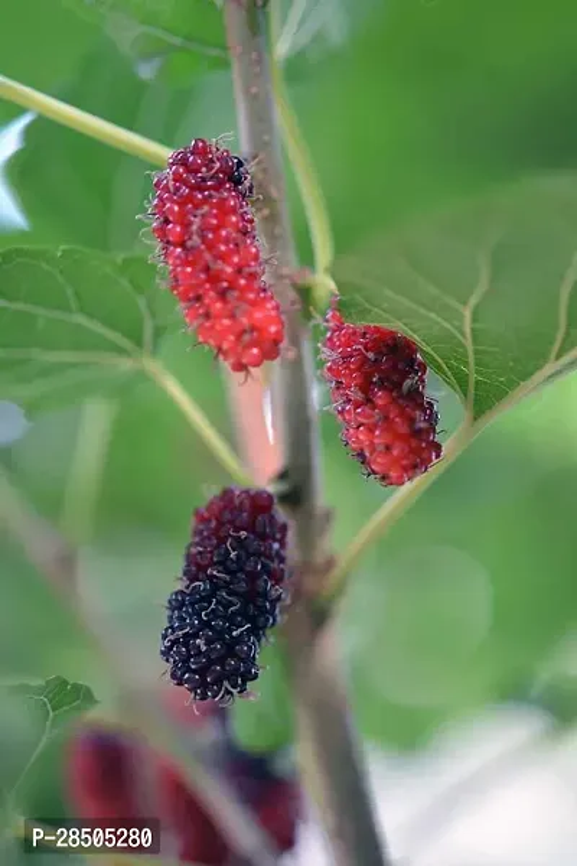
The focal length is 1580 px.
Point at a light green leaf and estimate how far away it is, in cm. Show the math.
Position in the image: (56, 700)
Edge pixels: (9, 690), (93, 706)
Apparent size = √((93 − 9)² + (706 − 690)²) = 86 px
True size ≈ 1.2 cm
Depth = focal length × true size / apparent size = 1580 × 1.2 / 86 = 22.0 cm
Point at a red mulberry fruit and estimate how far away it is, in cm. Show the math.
Position in the image: (217, 254)
Edge pixels: (185, 147), (248, 367)
Apparent size = √((248 − 185)² + (367 − 147)²) = 229 px
True size ≈ 2.7 cm
Depth = focal length × true size / apparent size = 1580 × 2.7 / 229 = 18.6 cm
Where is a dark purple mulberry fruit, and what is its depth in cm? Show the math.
Position in the image: (227, 595)
Edge pixels: (201, 699), (253, 491)
Apparent size = √((253 − 201)² + (699 − 491)²) = 214 px
True size ≈ 2.6 cm
Depth = focal length × true size / apparent size = 1580 × 2.6 / 214 = 19.2 cm
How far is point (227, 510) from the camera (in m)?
0.200
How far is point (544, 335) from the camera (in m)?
0.180
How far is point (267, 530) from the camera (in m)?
0.197
